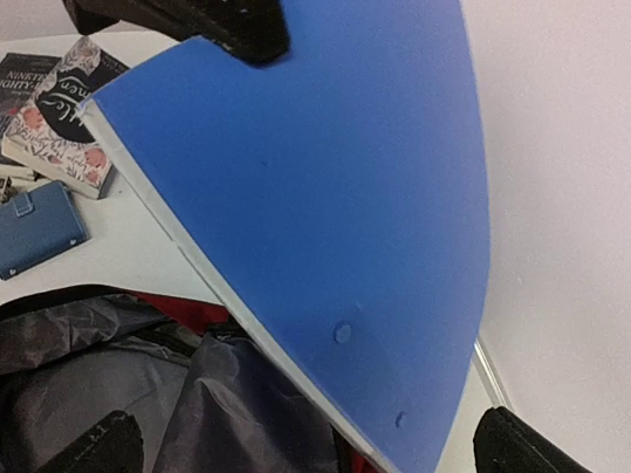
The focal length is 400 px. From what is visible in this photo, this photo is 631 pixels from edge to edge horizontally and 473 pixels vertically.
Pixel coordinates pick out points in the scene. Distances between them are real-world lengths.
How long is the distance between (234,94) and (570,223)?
437 mm

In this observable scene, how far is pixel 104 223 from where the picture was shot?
1.318 ft

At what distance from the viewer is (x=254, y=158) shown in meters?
0.109

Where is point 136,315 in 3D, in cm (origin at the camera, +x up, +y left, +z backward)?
(-7.2, 16.3, -33.9)

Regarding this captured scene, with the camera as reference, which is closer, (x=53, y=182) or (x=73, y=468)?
(x=73, y=468)

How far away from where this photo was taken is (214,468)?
0.893 ft

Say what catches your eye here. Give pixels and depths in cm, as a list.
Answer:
- open backpack (63, 361): 30.2 cm

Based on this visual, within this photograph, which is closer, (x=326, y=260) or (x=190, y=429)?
(x=326, y=260)

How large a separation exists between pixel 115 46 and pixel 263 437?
1.972 ft

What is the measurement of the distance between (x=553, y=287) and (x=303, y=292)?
0.430 meters

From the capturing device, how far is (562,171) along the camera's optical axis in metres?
0.403

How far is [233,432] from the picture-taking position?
294 mm

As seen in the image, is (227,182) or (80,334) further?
(80,334)

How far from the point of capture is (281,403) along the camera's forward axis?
326 mm

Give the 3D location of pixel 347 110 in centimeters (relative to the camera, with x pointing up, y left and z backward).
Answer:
(4.3, -1.1, -13.4)

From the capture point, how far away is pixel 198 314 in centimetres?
37.1

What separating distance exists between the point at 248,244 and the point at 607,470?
0.559 meters

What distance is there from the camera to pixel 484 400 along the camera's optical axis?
0.468m
